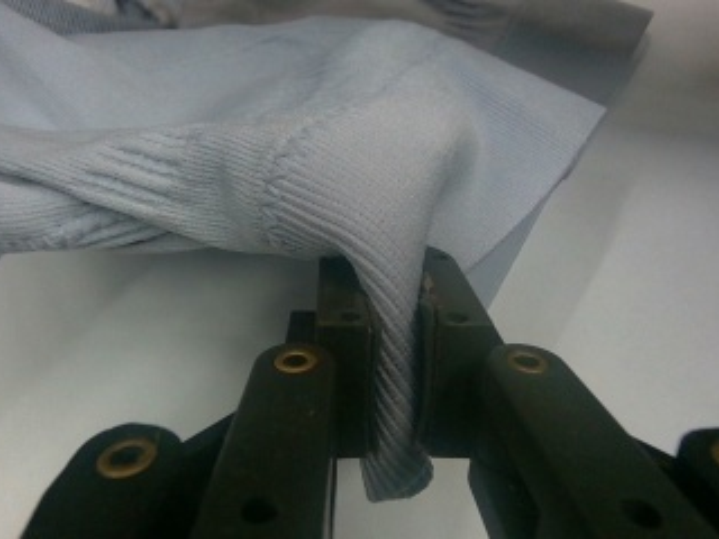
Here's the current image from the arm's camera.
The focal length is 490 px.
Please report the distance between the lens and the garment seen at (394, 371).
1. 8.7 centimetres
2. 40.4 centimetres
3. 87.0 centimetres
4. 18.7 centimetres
1
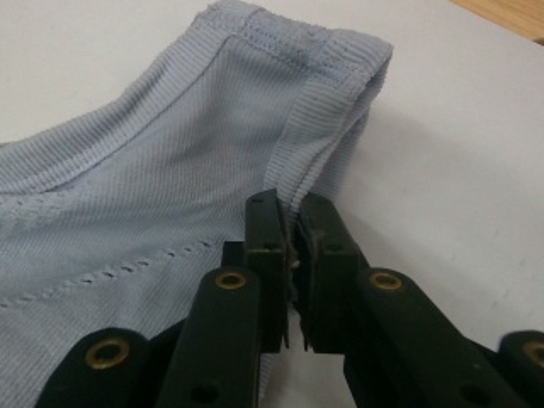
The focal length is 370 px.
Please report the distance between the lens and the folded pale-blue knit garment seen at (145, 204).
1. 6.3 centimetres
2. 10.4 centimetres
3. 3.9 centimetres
2
